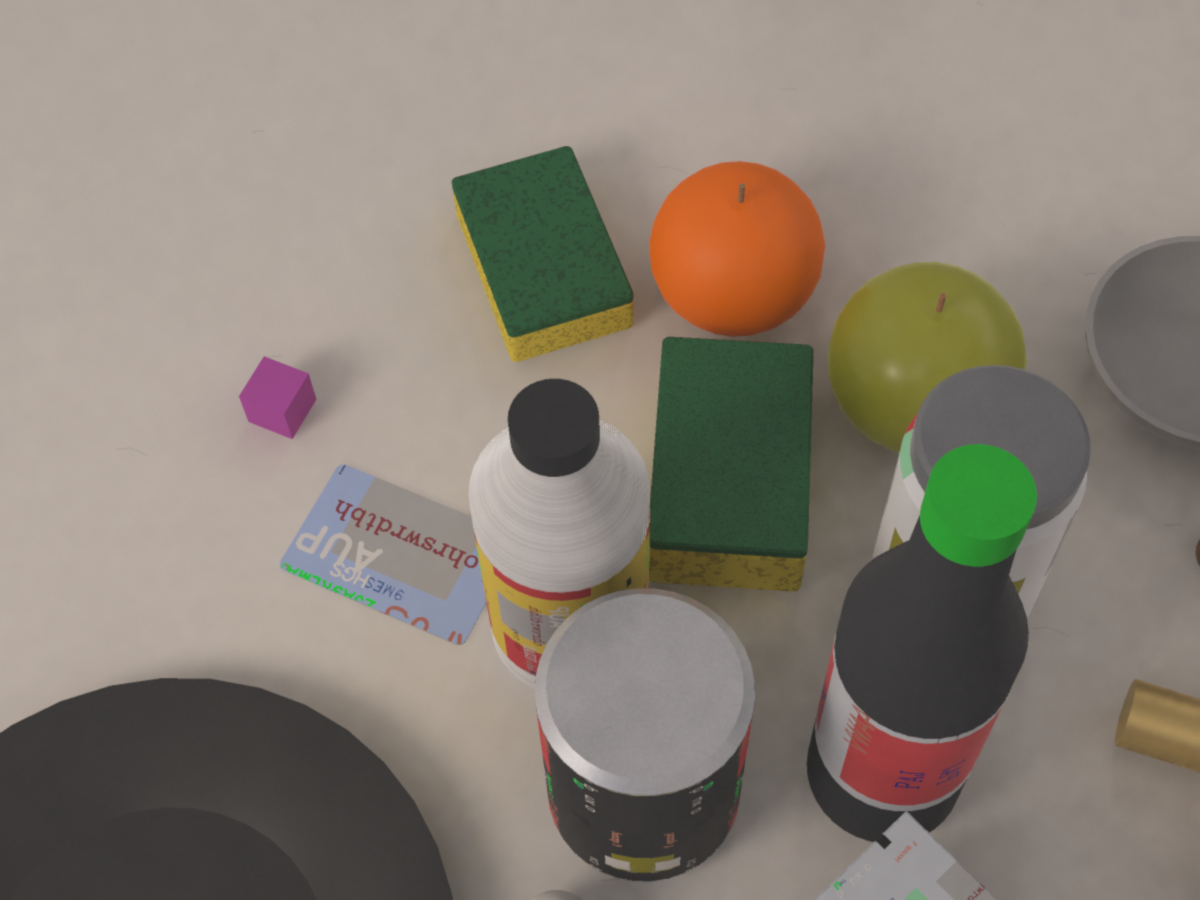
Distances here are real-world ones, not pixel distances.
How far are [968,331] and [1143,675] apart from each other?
0.504 ft

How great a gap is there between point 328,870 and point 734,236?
299 mm

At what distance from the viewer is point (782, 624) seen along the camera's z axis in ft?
2.424

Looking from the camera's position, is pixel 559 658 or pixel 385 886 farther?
pixel 385 886

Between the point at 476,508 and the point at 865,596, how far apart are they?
0.141 meters

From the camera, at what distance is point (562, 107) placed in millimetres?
870

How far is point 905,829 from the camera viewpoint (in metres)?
0.623

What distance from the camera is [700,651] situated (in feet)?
2.019

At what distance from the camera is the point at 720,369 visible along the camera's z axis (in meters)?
0.753

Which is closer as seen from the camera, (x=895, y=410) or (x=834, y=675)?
(x=834, y=675)

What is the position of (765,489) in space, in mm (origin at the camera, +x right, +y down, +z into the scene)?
(66, 16, 726)

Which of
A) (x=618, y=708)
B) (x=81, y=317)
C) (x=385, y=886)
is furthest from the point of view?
(x=81, y=317)

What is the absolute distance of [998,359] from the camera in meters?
0.722

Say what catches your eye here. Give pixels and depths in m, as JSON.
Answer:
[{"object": "cube", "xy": [278, 397], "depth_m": 0.770}, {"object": "bottle", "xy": [925, 651], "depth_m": 0.557}]

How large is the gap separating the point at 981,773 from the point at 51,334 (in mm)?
442

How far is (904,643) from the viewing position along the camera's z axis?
56.0cm

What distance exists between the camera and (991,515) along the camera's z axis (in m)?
0.503

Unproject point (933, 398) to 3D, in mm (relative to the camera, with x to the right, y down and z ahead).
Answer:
(115, -18, 630)
